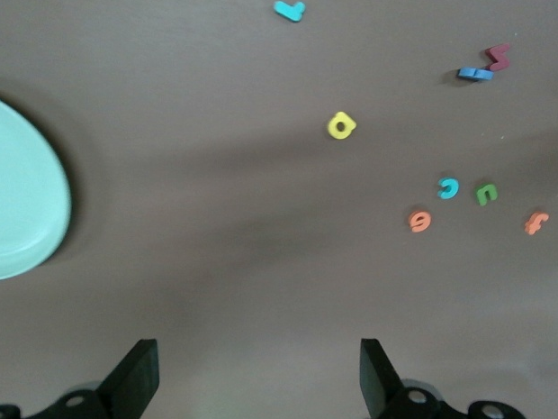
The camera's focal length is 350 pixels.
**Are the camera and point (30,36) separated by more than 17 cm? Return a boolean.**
True

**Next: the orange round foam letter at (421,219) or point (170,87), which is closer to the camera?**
Point (170,87) is closest.

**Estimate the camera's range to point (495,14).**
Looks like 35.4 cm.

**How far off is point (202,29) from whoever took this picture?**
About 32.5 cm.

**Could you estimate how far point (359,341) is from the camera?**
Close to 48.7 cm.

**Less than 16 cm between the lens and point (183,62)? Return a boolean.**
False

